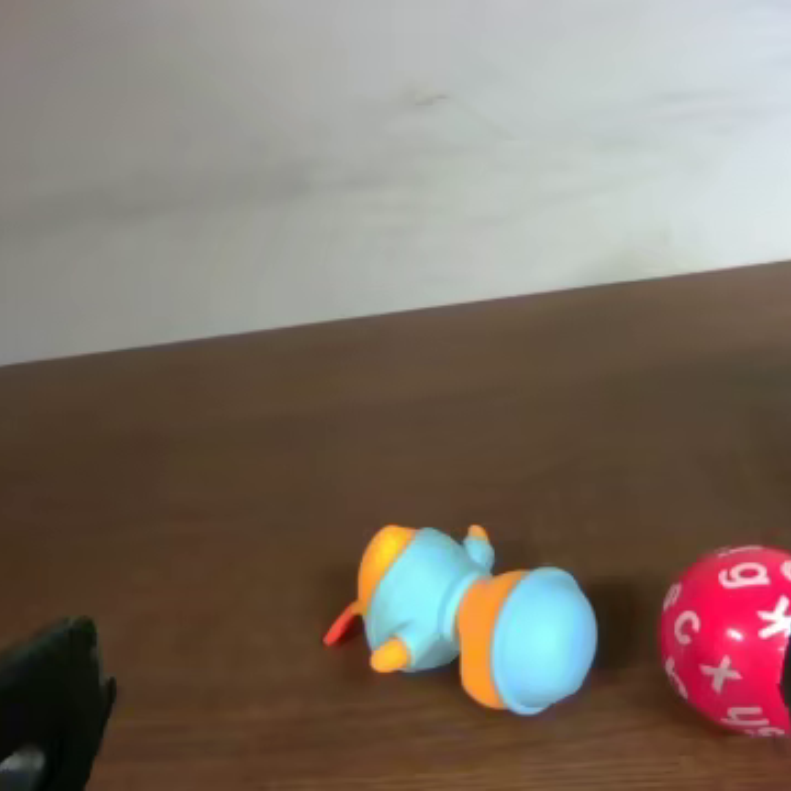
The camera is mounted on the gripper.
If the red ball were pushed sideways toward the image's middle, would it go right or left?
left
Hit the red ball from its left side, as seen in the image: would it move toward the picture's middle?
no
